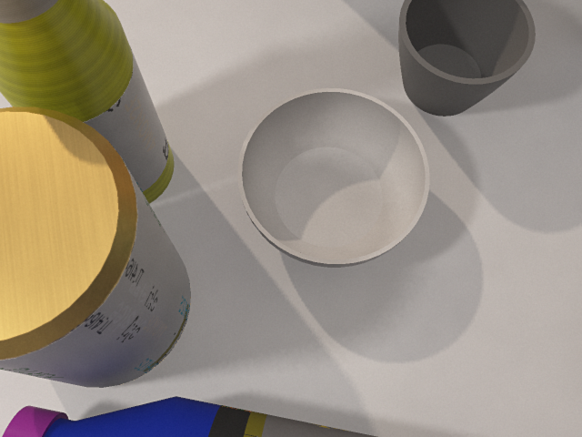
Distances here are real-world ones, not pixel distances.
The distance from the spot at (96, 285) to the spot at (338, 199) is 14.6 centimeters.
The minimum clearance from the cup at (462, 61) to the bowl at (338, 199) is 1.8 centimeters.
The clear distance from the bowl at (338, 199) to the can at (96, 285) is 3.3 centimeters.
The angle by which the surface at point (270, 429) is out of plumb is 33°.
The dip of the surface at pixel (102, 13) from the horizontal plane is 70°.
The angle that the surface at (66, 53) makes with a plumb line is 20°.
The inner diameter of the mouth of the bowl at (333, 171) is 7.9 centimeters.
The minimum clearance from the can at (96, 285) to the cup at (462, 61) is 12.9 centimeters.
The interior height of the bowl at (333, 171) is 2.8 centimeters.
